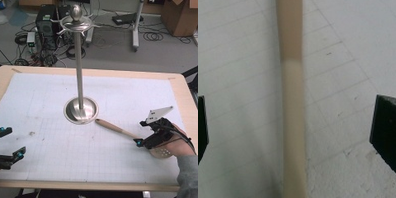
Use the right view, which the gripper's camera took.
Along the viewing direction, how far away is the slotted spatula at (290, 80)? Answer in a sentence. That's 17.3 centimetres.
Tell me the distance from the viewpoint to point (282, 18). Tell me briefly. Roughly 19.3 centimetres from the viewpoint.
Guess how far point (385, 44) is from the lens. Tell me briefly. Estimated at 19.7 centimetres.
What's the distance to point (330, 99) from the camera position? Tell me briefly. Roughly 17.0 centimetres from the viewpoint.
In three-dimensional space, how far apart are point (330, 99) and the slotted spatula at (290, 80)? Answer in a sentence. My estimate is 3.3 centimetres.
